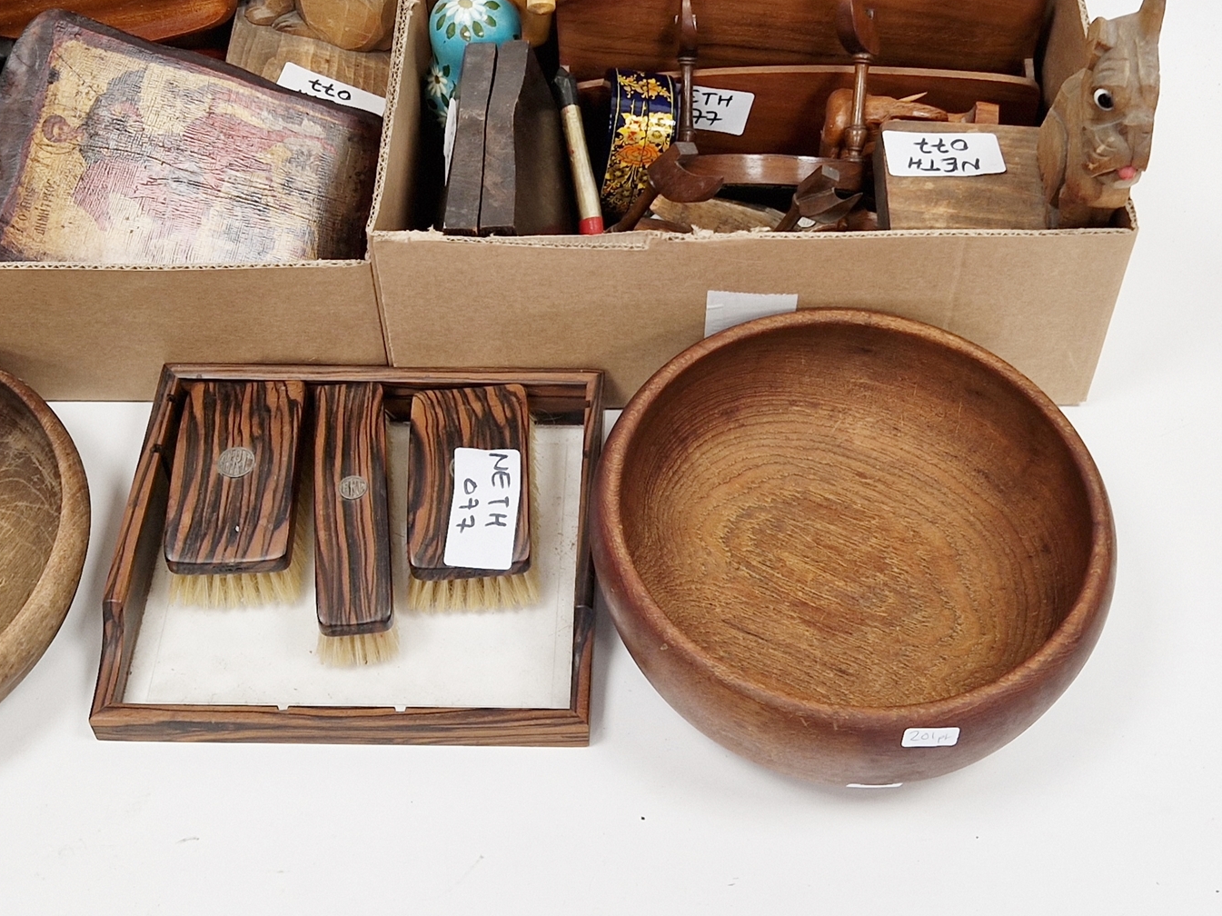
- Could you tell me whether the striped wood brush at (350, 523) would fit into a gap 2 cm wide? (yes/no)
- No
- For this image, determine the depth of the striped wood brush at (350, 523). Give it in centimetres.
- About 104.1 cm
